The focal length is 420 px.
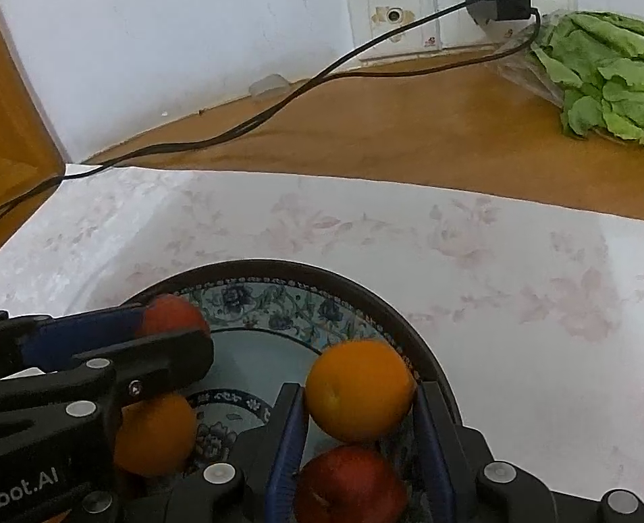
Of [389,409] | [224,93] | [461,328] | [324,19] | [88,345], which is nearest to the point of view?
[389,409]

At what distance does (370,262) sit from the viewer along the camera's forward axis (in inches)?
7.72

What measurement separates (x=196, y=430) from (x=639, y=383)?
0.164 meters

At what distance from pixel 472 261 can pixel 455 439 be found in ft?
0.365

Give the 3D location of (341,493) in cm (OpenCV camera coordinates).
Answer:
(0.4, 5.8, 9.3)

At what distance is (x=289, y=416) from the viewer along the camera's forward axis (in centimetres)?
10.1

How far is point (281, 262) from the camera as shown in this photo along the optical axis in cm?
17.7

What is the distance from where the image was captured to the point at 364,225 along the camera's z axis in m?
0.216

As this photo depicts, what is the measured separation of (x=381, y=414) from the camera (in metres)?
0.103

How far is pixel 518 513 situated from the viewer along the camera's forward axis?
0.058 metres

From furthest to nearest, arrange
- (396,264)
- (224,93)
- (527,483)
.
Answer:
(224,93) → (396,264) → (527,483)

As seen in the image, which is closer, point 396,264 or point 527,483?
point 527,483

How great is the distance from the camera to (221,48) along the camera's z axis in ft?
1.178

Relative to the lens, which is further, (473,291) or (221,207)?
(221,207)

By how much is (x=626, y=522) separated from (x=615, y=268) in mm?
143

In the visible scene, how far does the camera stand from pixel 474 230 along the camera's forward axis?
195 millimetres

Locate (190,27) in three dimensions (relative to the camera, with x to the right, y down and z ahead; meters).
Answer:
(-0.130, -0.223, 0.338)

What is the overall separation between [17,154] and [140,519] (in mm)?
449

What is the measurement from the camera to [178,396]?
0.423ft

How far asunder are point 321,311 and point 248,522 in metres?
0.103

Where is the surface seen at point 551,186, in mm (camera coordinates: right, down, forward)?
(132, -46, 214)

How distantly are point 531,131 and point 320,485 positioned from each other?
10.44 inches
